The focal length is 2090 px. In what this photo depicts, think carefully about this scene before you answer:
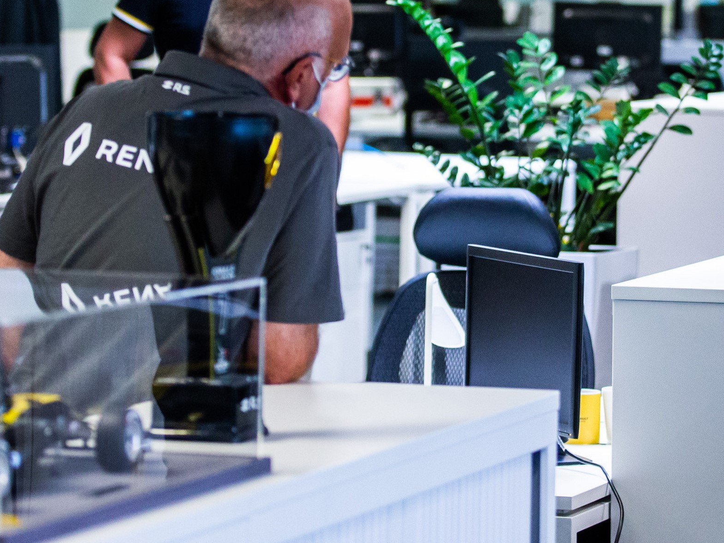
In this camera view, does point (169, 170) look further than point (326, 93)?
No

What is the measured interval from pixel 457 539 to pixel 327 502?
13.5 inches

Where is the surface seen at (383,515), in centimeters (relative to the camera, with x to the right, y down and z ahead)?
(2, 27, 233)

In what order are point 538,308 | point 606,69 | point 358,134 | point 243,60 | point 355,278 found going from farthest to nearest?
point 358,134 > point 355,278 > point 606,69 > point 538,308 > point 243,60

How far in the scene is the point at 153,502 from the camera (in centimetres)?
202

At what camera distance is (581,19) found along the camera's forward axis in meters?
11.5

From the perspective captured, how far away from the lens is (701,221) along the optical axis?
4.88m

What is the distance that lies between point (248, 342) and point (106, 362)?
22cm

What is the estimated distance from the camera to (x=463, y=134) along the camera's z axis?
15.0ft

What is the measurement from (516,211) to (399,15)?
7808 millimetres

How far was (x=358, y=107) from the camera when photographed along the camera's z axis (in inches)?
436

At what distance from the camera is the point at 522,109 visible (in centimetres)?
438

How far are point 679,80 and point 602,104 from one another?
83 centimetres

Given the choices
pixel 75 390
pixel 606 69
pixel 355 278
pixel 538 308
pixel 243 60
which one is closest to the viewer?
pixel 75 390

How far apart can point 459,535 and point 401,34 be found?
29.5 ft

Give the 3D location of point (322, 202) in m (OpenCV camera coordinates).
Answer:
(-0.05, -0.09, 2.64)

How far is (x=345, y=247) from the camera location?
22.2ft

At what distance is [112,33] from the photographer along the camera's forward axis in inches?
199

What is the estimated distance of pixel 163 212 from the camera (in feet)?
8.43

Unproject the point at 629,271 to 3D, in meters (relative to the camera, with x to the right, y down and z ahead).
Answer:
(0.58, 0.00, 4.52)

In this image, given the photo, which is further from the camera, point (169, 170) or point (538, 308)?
point (538, 308)

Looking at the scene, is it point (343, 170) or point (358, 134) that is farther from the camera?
point (358, 134)

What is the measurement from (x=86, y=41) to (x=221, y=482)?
1038 centimetres
